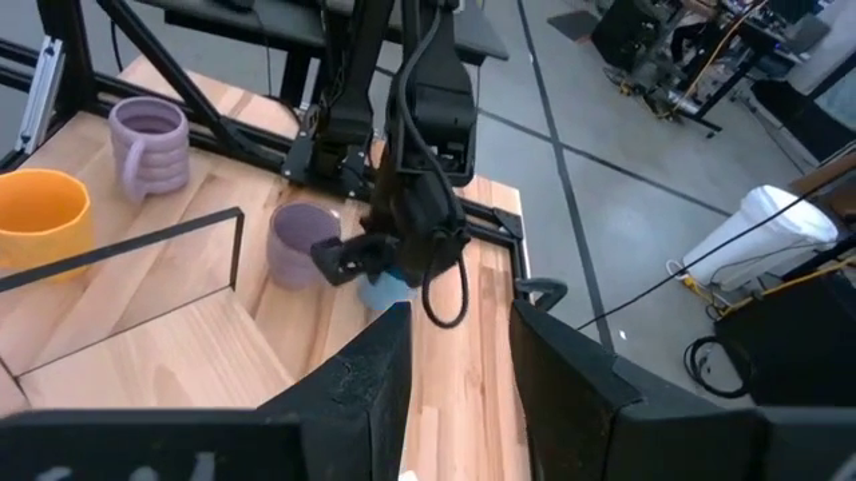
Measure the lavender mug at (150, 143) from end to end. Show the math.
True size ≈ 12.4 cm
Edges: (144, 97), (158, 192)
Apparent size = √((158 − 144)² + (192 − 97)²) = 96 px
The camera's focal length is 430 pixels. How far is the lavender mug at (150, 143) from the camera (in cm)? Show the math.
Depth = focal length × true size ÷ apparent size = 430 × 12.4 ÷ 96 = 55.5 cm
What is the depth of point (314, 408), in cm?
5.7
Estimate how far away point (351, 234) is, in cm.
69.5
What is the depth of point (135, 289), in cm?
51.0
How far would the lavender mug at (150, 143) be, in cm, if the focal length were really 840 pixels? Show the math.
Depth = focal length × true size ÷ apparent size = 840 × 12.4 ÷ 96 = 108.5 cm
